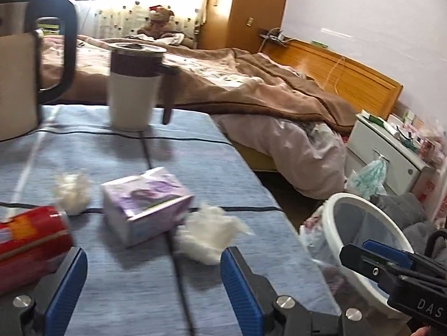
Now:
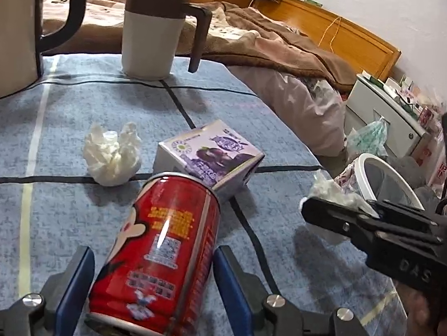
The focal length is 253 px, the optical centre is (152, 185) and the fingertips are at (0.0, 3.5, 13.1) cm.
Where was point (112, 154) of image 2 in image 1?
[69, 191]
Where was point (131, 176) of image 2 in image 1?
[83, 209]
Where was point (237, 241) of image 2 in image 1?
[157, 265]
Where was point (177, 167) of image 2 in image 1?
[110, 203]
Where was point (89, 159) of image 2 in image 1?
[54, 194]
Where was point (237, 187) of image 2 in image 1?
[171, 223]
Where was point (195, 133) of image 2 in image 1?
[135, 177]
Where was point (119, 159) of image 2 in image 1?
[74, 196]
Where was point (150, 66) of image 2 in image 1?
[129, 119]
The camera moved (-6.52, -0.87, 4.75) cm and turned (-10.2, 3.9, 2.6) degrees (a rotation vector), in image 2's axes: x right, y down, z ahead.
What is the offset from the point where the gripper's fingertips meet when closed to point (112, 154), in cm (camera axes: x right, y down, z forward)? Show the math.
Match in image 1: (69, 191)
Lens distortion: too large to triangulate
Estimated depth ~ 16.6 cm
Right of the camera = (x - centre x) * depth / focal length = (112 - 152) * 16.6 / 253 = -2.6 cm
Down from the camera = (y - centre y) * depth / focal length = (154 - 185) * 16.6 / 253 = -2.0 cm
From the fingertips = (right, down, depth) - fingertips = (-2.6, -2.0, 16.6) - (0.0, 3.5, 13.1) = (-2.6, -5.5, 3.5) cm
Between the fingers? no
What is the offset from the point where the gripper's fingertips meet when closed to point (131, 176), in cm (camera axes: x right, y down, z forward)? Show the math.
Match in image 1: (83, 209)
Lens distortion: small
Corrected for the turn = (83, 209) rotated by (10.2, -3.9, -2.6) degrees = (64, 167)
Parallax in x = 64 - 131 = -67 px
Pixels from centre = 64 - 152 = -88 px
Depth = (focal length * move right - pixels from centre * move ahead) / parallax = (253 * (-6.52) - (-88) * 4.75) / (-67) = (-1649.56 - (-418)) / (-67) = -1231.56 / (-67) = 18.4 cm
Right of the camera = (x - centre x) * depth / focal length = (131 - 152) * 18.4 / 253 = -1.5 cm
Down from the camera = (y - centre y) * depth / focal length = (176 - 185) * 18.4 / 253 = -0.7 cm
From the fingertips = (right, down, depth) - fingertips = (-1.5, -0.7, 18.4) - (0.0, 3.5, 13.1) = (-1.5, -4.2, 5.3) cm
Between the fingers? no
